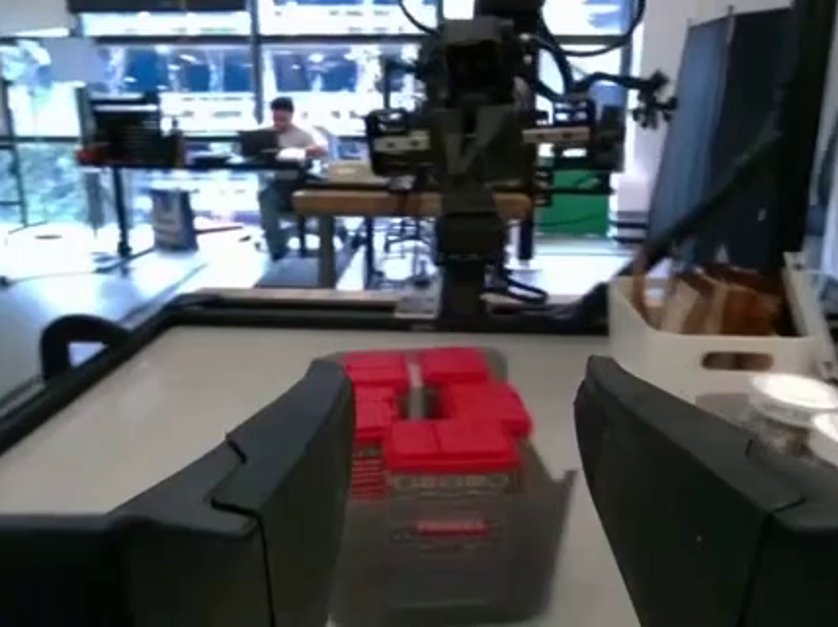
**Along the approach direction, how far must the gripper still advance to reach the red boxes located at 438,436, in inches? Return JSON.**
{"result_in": 7}

